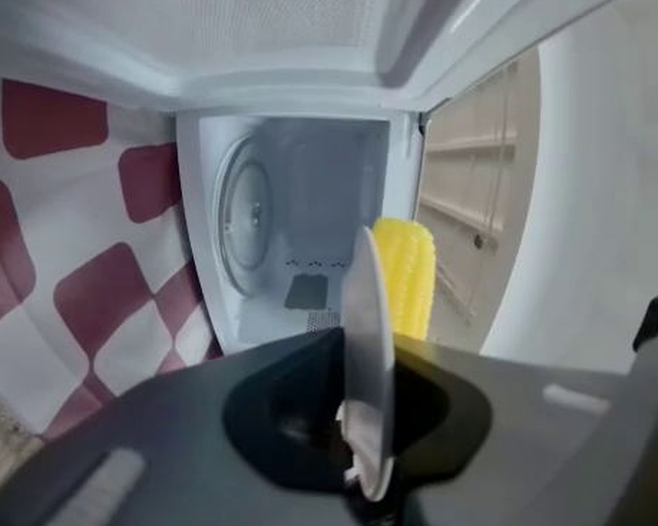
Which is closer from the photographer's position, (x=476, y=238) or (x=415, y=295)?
(x=415, y=295)

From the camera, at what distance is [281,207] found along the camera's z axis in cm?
44.2

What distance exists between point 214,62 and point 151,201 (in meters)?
0.15

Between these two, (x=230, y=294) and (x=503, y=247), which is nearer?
(x=230, y=294)

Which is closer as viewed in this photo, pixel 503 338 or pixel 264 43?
pixel 264 43

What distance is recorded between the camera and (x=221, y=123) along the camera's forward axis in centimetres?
19.5

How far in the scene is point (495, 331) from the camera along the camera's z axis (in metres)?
1.49

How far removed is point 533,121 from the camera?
2.619 ft

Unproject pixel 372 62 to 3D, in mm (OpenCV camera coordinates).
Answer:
(23, -109, 86)

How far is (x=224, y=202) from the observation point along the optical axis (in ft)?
0.77

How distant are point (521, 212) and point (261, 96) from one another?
1611mm

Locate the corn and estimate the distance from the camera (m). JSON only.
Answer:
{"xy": [406, 280], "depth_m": 0.118}

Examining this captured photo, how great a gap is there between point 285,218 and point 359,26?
1.395ft

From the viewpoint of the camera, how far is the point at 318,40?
71 mm

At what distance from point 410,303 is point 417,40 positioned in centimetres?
12.9

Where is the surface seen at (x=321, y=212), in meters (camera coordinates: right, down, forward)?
(-0.017, -0.111, 0.470)

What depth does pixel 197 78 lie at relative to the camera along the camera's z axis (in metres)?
0.10

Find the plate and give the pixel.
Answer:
(366, 314)

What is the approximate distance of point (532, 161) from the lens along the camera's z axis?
2.961 ft
